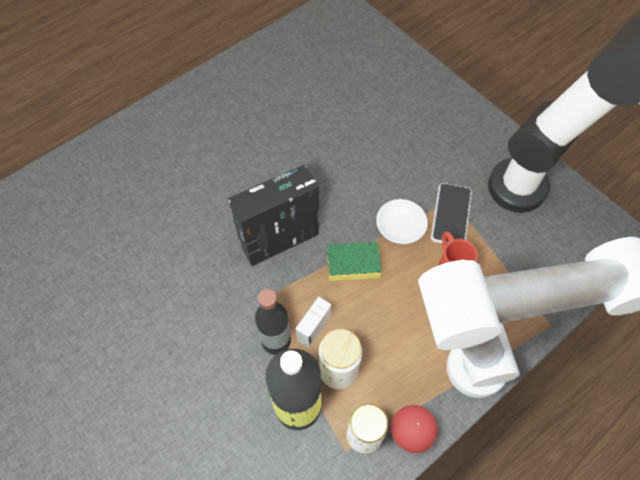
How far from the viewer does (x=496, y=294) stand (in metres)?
0.80

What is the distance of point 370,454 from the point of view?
110.3 centimetres

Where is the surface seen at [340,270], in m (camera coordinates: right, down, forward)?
(0.043, 0.064, 1.242)

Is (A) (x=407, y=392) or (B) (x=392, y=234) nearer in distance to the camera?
(A) (x=407, y=392)

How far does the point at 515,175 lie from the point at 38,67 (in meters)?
2.03

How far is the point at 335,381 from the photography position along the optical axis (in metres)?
1.10

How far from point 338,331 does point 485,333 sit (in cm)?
33.3

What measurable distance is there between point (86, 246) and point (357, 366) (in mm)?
660

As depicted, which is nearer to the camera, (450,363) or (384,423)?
(384,423)

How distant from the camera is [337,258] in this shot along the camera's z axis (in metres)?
1.25

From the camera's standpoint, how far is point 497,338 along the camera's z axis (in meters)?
0.95

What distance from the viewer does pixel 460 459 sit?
1731mm

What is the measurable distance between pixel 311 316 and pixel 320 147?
0.46m

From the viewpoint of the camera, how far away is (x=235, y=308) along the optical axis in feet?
4.06

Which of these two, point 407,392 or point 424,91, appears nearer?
point 407,392

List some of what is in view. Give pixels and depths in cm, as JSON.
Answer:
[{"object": "bottle", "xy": [295, 388], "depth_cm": 89.8}, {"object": "phone", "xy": [451, 212], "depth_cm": 133.2}]

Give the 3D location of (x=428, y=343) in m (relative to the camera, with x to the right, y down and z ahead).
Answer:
(0.219, 0.209, 1.201)

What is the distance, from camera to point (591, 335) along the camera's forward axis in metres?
1.90
